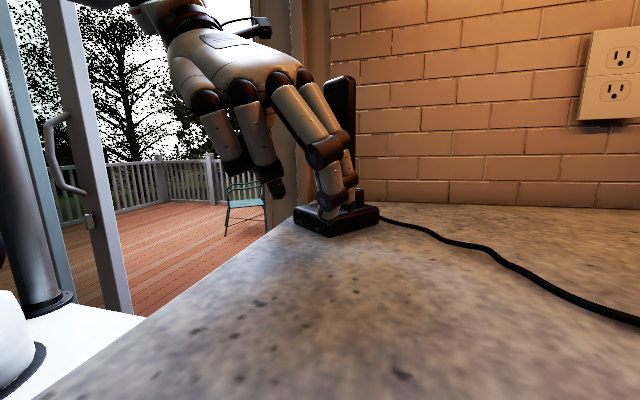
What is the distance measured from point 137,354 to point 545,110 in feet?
1.80

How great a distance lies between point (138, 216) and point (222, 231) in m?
1.88

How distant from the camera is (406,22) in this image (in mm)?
410

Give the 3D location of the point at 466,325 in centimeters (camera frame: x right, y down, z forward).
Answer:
(8.4, 7.2, 14.6)

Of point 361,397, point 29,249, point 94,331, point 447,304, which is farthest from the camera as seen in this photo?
point 29,249

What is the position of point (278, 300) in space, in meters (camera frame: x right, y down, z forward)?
(-0.028, 0.069, 0.175)

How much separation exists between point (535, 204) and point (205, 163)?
196.03 inches

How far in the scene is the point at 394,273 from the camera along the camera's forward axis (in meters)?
0.21

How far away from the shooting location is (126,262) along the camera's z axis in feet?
7.85

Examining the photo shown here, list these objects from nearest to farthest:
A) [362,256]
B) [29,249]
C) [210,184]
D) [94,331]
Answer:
[362,256] → [94,331] → [29,249] → [210,184]

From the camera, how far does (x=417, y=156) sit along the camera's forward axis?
0.45 metres

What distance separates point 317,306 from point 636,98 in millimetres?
514

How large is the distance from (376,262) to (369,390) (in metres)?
0.13

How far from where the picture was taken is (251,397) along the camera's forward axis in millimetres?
107

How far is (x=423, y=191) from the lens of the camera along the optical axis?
454 millimetres

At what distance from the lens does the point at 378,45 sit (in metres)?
0.43

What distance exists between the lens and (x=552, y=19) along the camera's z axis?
363 mm

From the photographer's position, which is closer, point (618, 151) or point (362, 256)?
point (362, 256)

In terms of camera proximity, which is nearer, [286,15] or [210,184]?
[286,15]

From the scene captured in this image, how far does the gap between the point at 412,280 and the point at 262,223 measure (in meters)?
3.48

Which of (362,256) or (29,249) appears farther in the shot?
(29,249)

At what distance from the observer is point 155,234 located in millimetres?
3182

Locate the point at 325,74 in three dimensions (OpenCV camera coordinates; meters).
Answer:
(0.010, -0.229, 0.465)
